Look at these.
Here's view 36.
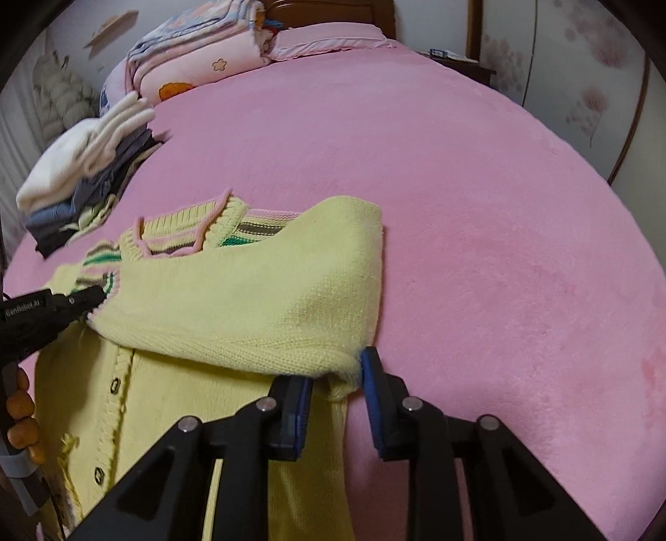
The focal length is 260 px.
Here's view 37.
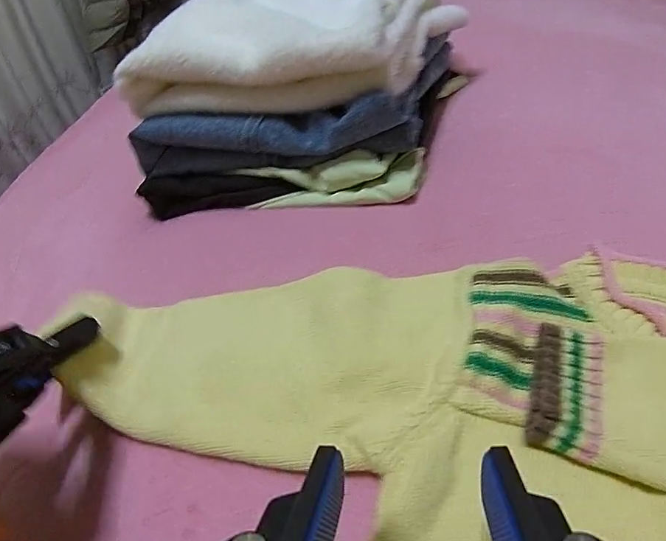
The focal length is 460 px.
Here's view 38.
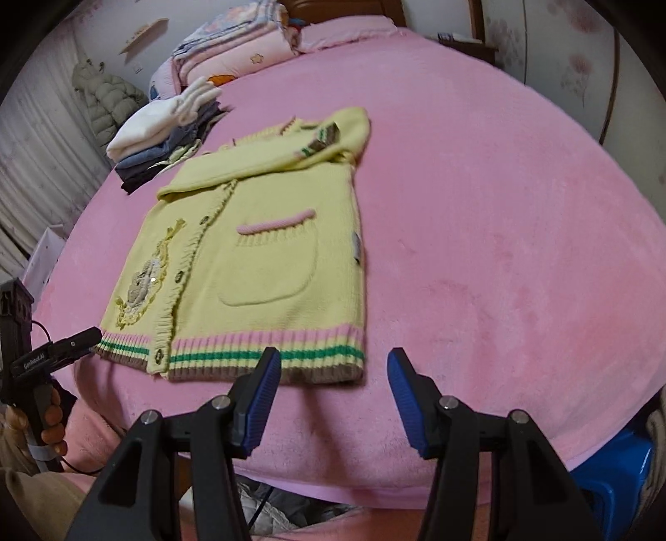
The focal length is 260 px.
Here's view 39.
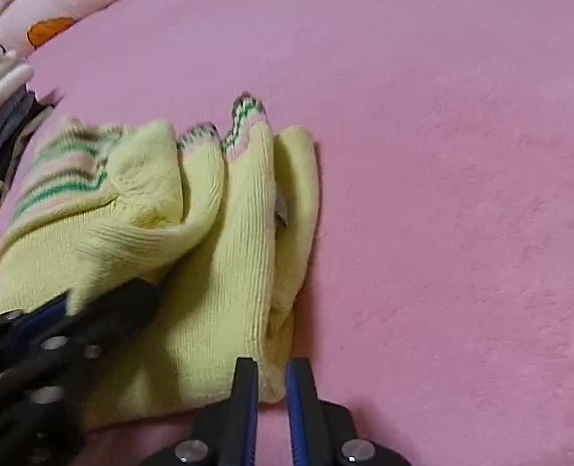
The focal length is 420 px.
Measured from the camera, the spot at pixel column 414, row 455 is 11.8 cm away.
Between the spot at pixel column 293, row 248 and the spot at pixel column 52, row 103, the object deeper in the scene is the spot at pixel column 52, row 103.
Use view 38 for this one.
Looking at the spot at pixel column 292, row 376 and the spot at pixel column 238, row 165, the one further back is the spot at pixel column 238, row 165.
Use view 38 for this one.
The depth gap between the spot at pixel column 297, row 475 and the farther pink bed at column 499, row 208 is 5.5 cm.
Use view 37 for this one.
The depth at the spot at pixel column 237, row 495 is 19.4 cm.
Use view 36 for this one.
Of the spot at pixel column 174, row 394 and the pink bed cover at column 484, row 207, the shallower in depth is the spot at pixel column 174, row 394.
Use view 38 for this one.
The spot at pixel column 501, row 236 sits 15.7 cm from the camera.
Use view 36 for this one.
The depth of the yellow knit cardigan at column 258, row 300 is 13.1 cm.
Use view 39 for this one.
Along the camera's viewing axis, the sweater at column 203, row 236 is 16.8 cm out.
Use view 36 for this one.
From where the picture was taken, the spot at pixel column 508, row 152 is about 25.3 cm away.
